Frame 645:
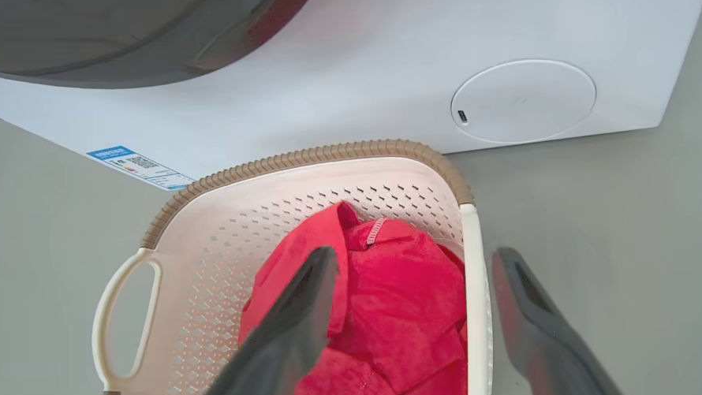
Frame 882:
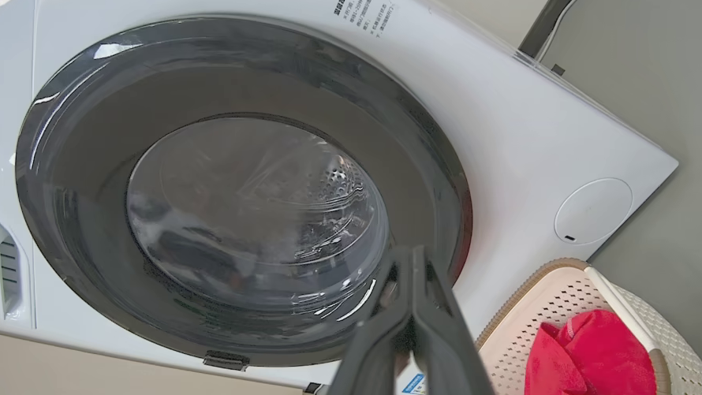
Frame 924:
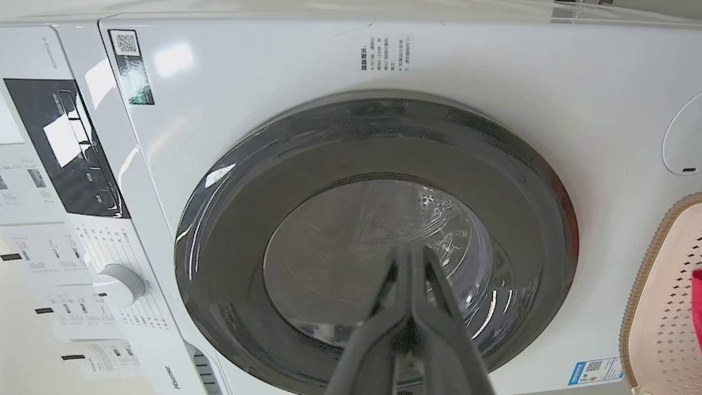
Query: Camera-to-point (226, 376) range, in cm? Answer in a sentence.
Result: It's about 63.9 centimeters away.
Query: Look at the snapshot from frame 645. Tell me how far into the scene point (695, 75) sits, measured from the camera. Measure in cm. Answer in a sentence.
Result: It's about 30.8 centimeters away.
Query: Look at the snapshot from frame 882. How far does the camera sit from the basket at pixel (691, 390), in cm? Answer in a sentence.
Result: It's 31.0 centimeters away.
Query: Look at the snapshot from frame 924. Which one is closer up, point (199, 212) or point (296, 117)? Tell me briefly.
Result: Going with point (296, 117).
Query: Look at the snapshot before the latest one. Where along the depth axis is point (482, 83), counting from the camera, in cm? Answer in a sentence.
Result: That's 38.2 centimeters.
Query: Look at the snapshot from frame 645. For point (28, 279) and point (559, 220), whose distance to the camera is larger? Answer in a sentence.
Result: Point (28, 279) is the more distant one.
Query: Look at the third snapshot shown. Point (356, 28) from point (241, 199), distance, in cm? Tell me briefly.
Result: Close to 20.6 centimeters.
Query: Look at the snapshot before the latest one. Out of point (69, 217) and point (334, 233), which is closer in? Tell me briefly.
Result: Closer: point (69, 217)
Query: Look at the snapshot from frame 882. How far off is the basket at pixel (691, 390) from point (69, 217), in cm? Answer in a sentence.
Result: I'd say 64.7 centimeters.
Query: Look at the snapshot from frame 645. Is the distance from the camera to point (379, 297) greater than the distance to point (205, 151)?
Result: no
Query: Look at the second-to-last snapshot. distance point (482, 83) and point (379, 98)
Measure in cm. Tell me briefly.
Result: Around 11.6 centimeters.
